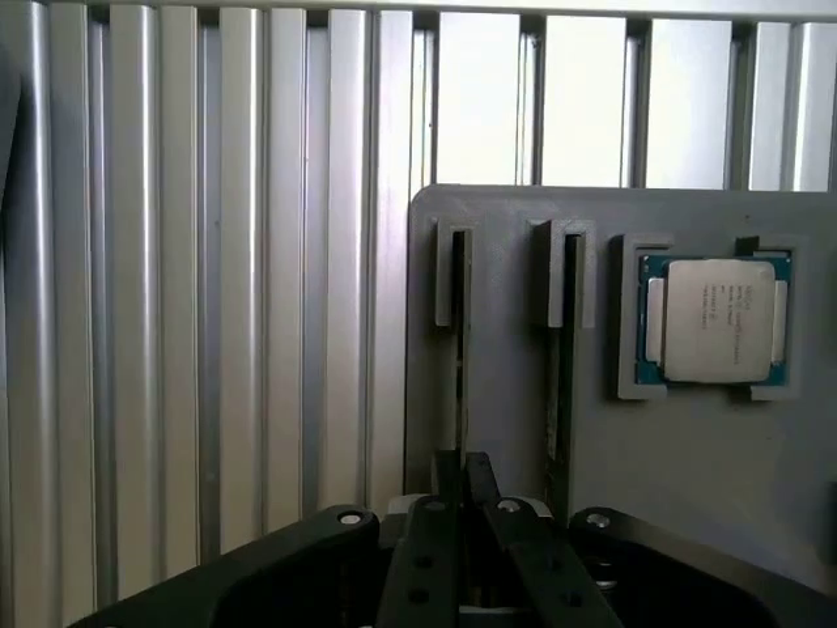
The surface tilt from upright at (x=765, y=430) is 89 deg.
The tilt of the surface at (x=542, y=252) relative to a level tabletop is 87 deg.
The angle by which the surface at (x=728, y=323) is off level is 2 deg.
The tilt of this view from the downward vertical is 2 deg.
